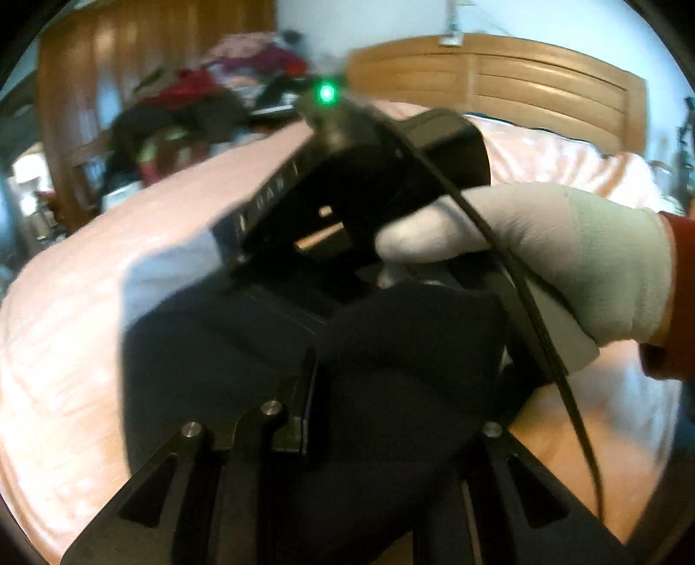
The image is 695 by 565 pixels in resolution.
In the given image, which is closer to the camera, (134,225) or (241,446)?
(241,446)

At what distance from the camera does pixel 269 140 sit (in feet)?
2.646

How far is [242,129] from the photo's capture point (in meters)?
1.028

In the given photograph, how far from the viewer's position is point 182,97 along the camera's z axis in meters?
0.819

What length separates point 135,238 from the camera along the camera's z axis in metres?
0.409

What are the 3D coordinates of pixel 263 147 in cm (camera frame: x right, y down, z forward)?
(-26.1, -46.1, 75.7)

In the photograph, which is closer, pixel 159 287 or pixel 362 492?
pixel 362 492

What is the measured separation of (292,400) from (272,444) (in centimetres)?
2.2

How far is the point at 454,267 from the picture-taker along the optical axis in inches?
6.10

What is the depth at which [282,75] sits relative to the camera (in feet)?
3.289

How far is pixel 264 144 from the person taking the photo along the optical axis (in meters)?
0.777

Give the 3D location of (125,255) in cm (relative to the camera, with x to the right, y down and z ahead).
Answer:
(-39.1, -6.1, 36.0)

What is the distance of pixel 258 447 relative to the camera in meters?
0.064

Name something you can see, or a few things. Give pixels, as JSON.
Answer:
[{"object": "wooden headboard", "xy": [521, 83]}, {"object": "trailing black cable", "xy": [543, 330]}, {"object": "green light", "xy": [327, 92]}, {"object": "pink-orange bedcover", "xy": [87, 304]}]

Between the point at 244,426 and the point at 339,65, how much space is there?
5.093 ft

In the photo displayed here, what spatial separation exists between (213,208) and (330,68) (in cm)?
115.1

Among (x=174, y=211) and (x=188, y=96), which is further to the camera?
(x=188, y=96)

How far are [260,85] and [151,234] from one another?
1.065 meters
